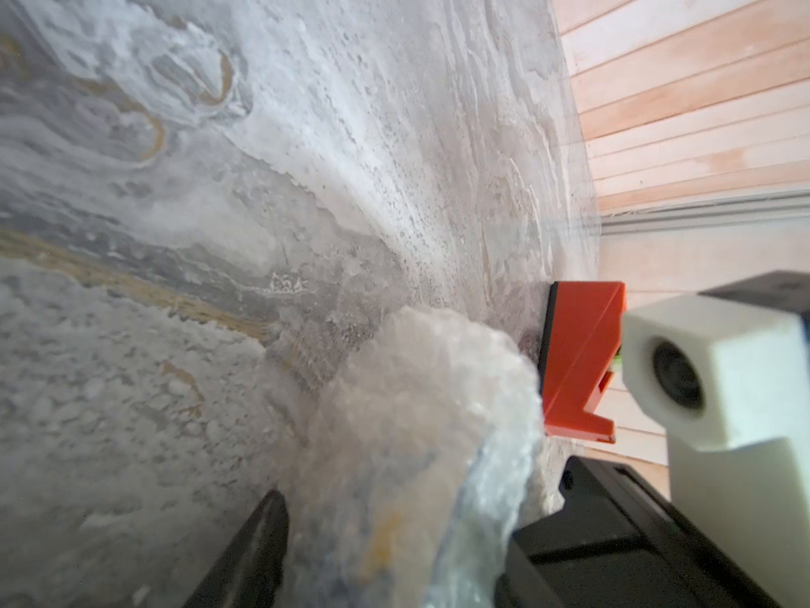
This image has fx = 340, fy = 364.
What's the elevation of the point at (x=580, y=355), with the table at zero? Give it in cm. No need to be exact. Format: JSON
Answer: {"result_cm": 4}
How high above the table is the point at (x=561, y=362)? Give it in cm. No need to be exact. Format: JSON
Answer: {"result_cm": 2}
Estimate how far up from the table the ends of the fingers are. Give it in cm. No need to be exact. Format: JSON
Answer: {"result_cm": 3}
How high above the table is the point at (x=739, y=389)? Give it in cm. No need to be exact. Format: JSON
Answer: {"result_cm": 10}
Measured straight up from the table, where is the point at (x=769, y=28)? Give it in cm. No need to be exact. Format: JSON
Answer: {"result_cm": 17}
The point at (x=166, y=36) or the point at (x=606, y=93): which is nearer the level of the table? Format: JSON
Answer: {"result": "point at (x=166, y=36)"}
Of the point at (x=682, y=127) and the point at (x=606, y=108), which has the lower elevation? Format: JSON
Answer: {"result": "point at (x=606, y=108)"}
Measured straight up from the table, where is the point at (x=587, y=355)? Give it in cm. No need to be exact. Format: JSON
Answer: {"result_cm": 4}
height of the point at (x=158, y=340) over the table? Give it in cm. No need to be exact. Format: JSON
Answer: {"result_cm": 0}
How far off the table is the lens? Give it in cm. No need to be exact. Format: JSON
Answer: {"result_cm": 9}
